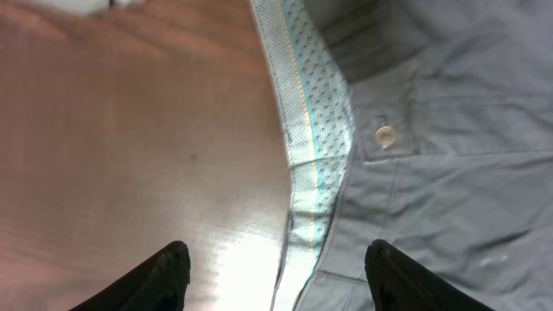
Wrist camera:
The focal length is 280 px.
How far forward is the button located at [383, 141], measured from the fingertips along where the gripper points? roughly 12.2 cm
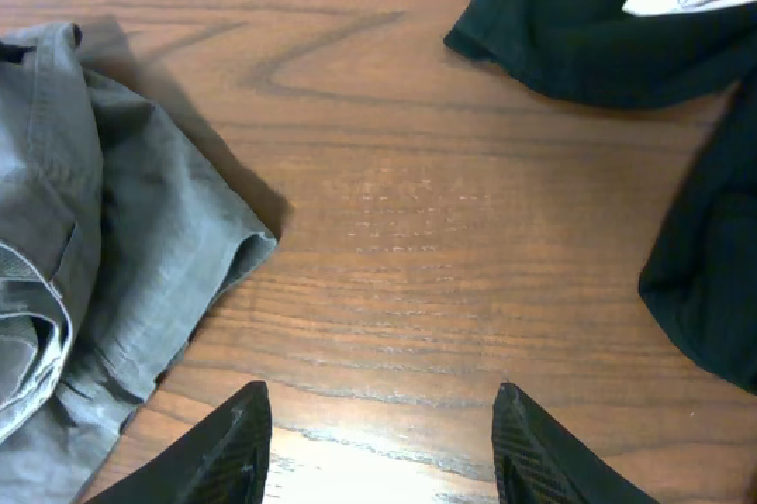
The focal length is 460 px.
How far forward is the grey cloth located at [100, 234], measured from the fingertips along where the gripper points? roughly 19.6 cm
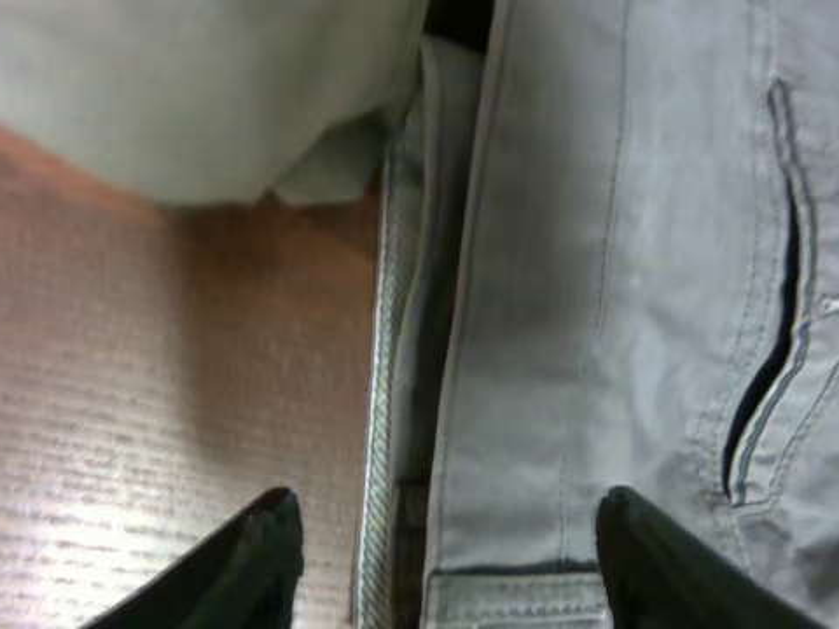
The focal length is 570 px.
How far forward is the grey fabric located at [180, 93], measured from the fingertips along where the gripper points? roughly 4.8 cm
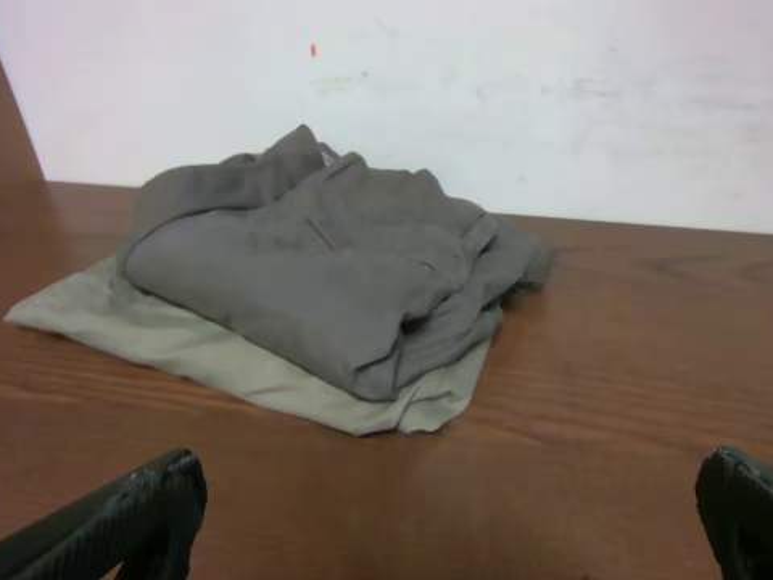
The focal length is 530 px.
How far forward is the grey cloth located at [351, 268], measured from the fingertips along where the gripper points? roughly 25.1 cm
